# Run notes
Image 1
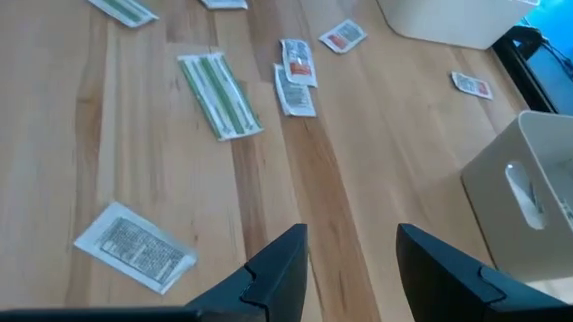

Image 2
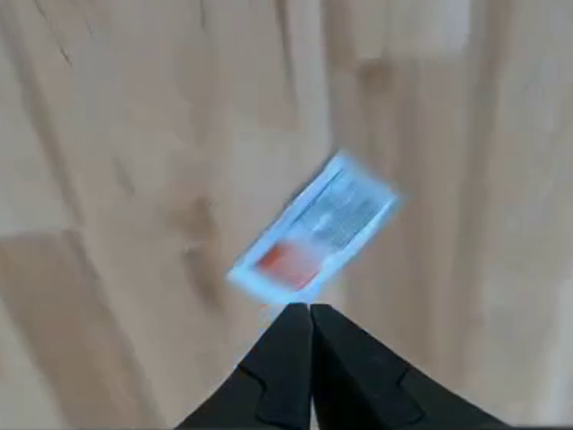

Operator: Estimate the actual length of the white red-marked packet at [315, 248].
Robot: 6.5 cm
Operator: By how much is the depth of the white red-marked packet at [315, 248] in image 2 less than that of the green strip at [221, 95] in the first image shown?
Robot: 8.8 cm
